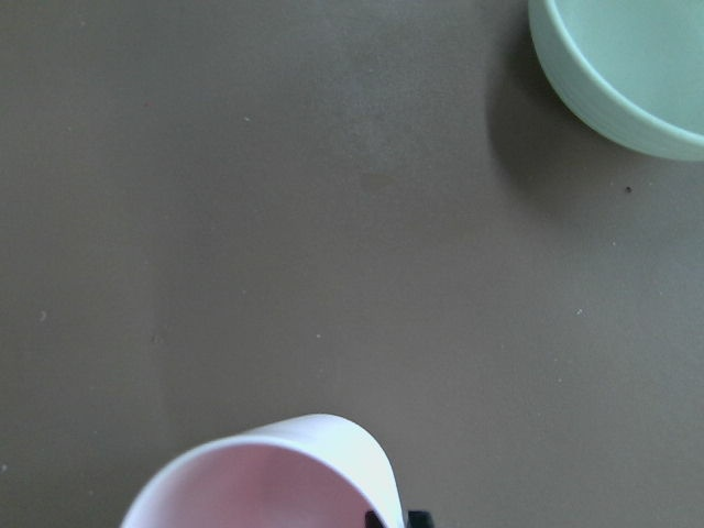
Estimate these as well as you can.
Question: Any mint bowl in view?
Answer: yes

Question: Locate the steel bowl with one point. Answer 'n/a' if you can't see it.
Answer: n/a

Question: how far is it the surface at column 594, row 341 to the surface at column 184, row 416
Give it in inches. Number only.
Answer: 6.8

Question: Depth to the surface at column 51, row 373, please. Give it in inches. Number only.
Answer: 8.2

